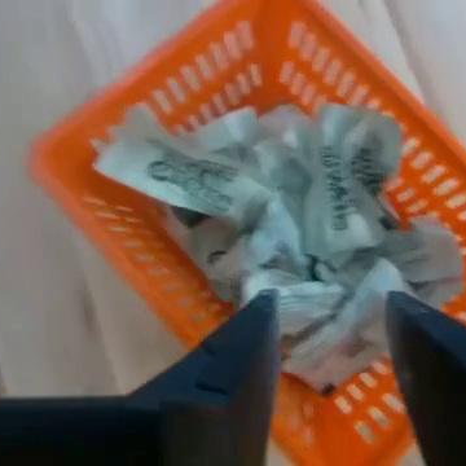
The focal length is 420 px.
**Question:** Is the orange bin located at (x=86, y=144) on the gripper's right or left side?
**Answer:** Left.

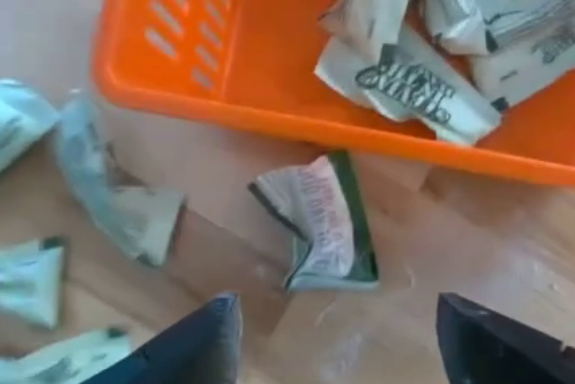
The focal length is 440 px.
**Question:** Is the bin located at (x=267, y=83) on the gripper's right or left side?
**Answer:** Left.

